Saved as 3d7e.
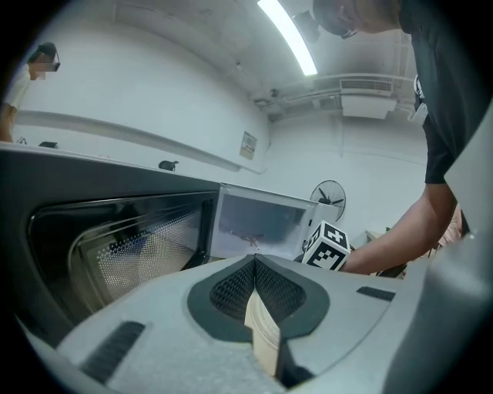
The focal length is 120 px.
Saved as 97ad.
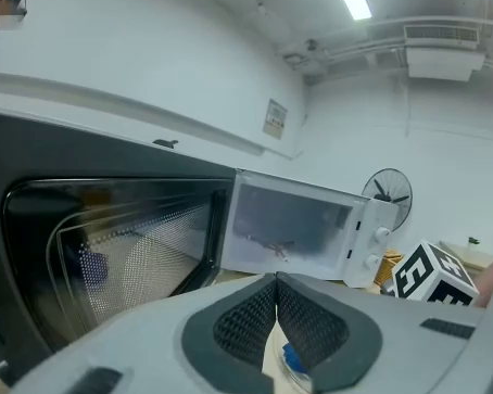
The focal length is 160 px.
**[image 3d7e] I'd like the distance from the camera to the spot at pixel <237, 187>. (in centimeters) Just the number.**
32.6

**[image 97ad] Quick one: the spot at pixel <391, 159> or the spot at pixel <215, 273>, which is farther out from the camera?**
spot at pixel <391, 159>

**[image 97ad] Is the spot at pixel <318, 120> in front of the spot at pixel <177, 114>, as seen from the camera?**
no

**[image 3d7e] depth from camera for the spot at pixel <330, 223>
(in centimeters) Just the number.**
35.8

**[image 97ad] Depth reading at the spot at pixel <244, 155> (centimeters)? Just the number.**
236.4

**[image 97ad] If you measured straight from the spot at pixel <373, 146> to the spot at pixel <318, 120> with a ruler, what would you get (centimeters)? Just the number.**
107.5

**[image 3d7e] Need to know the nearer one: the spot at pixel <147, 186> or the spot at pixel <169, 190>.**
spot at pixel <147, 186>

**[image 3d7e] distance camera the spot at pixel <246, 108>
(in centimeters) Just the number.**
216.2

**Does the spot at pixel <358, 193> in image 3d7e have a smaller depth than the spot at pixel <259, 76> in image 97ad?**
yes

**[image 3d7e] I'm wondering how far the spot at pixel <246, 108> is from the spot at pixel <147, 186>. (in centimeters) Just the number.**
284.1

